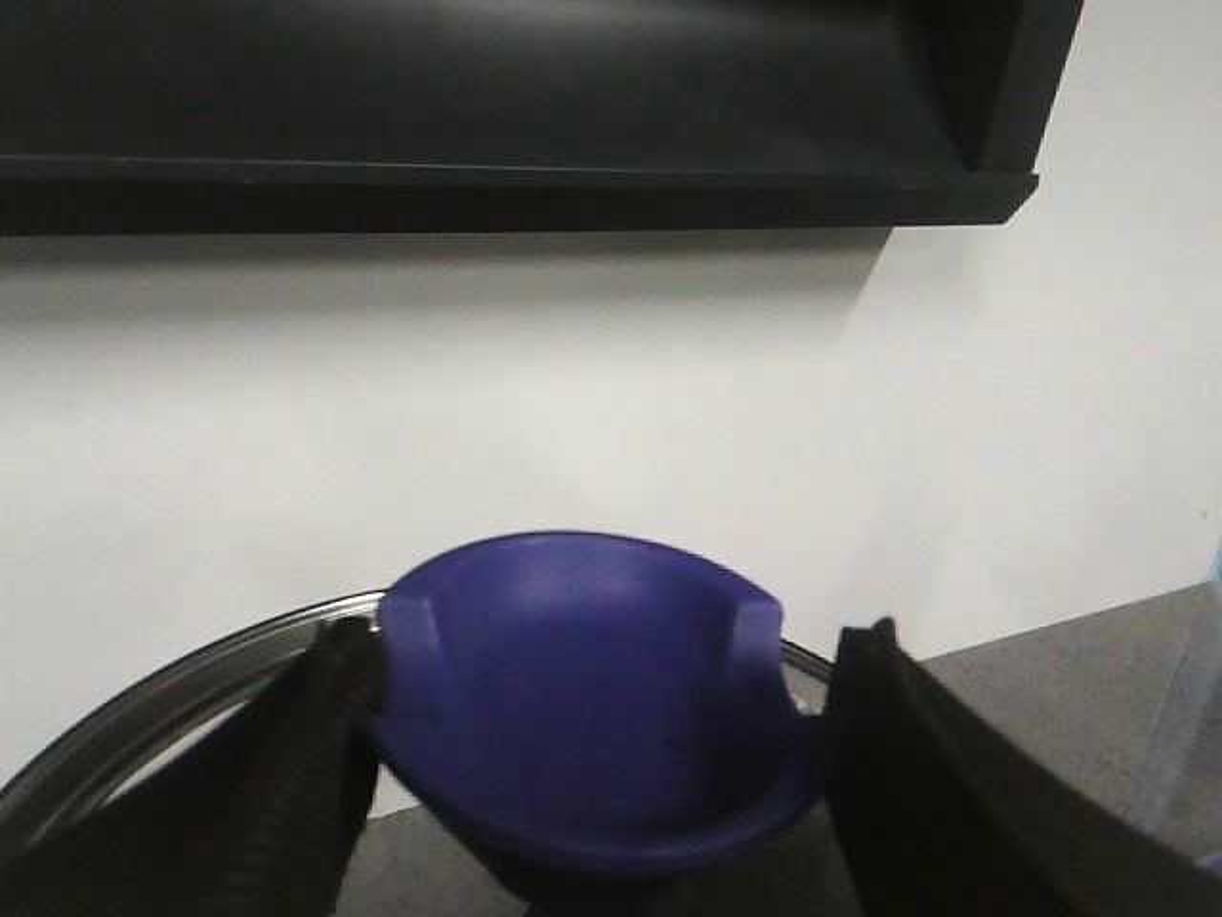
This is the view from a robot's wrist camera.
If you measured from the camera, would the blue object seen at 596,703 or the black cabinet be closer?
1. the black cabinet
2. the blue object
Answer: 2.
